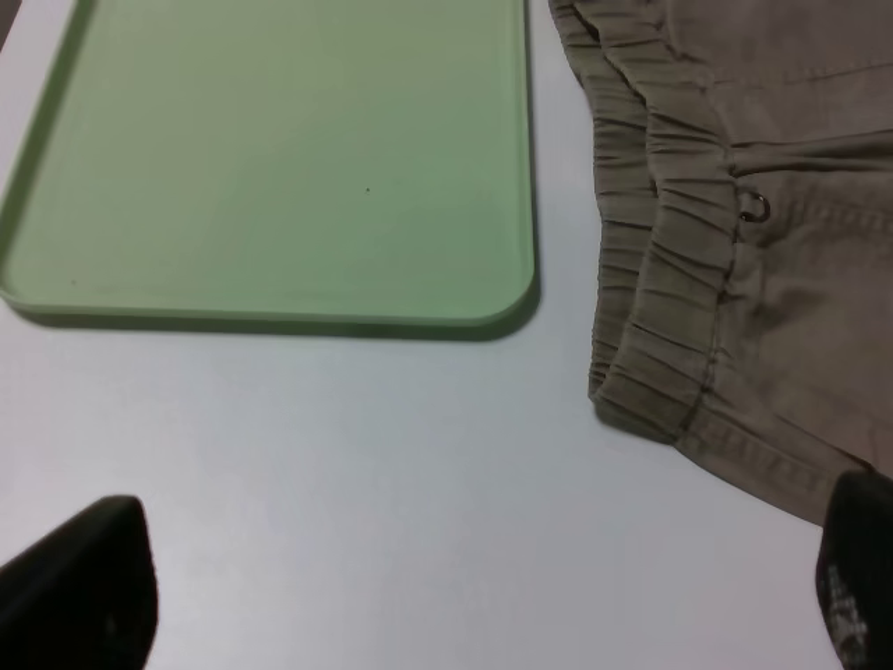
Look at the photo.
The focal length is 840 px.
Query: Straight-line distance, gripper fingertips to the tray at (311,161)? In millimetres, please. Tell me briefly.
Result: Looks like 354 mm.
